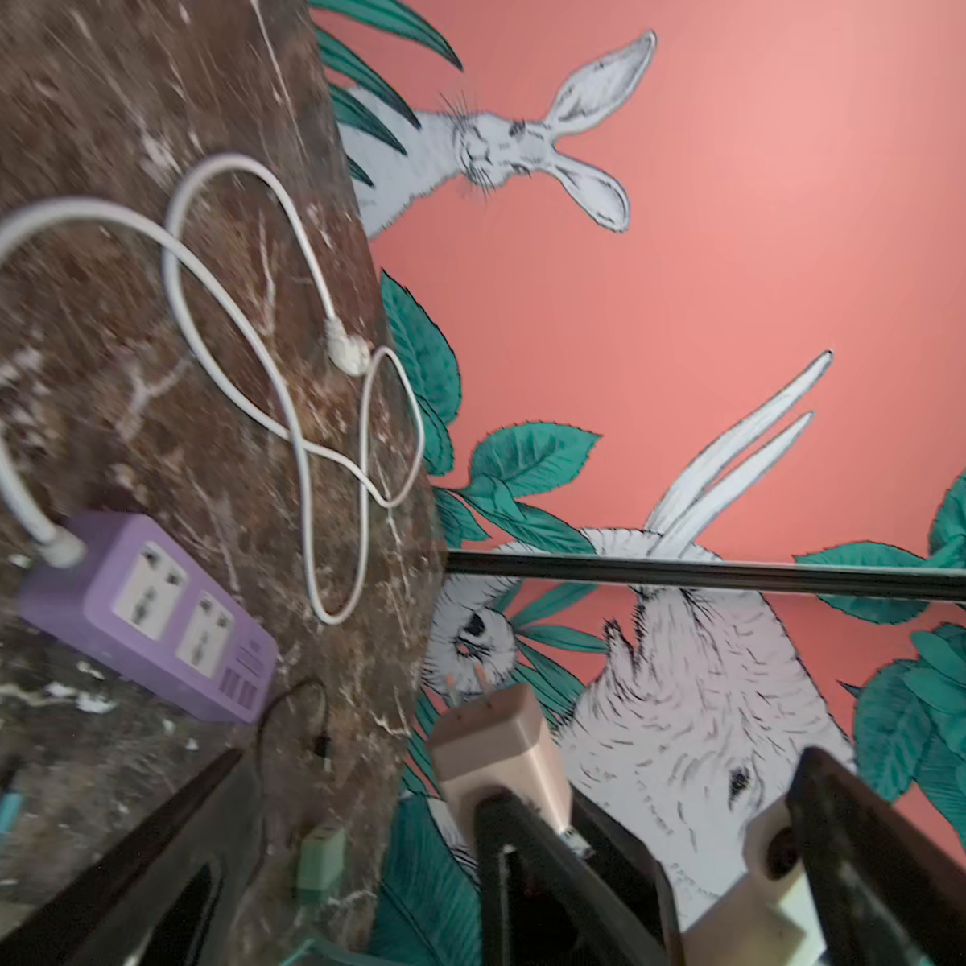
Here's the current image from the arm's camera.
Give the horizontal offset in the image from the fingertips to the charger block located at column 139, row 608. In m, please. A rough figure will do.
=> Left 0.17 m.
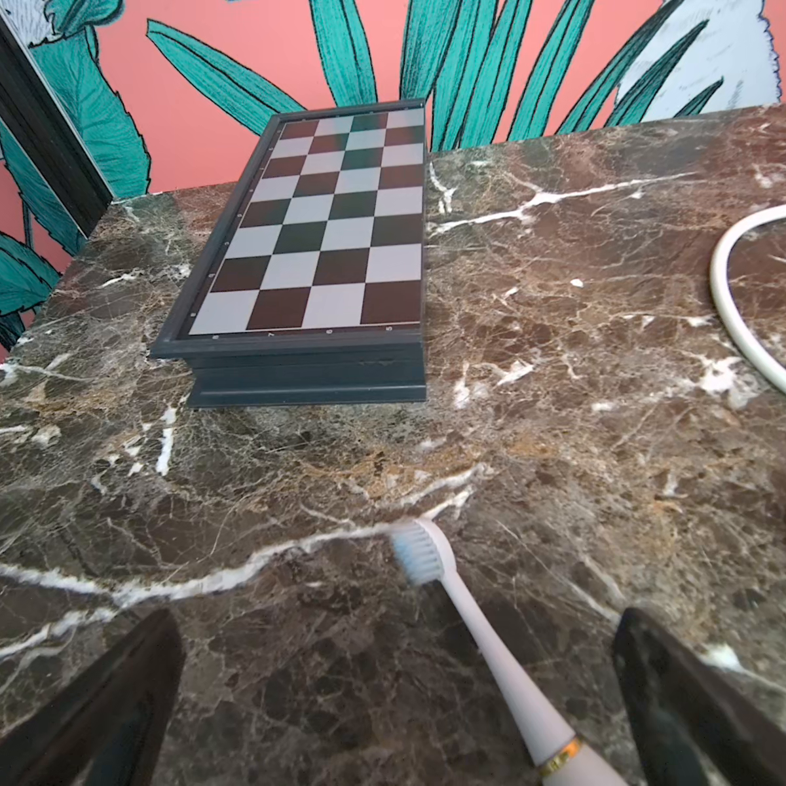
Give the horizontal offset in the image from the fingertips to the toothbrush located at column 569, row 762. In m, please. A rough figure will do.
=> Right 0.05 m.
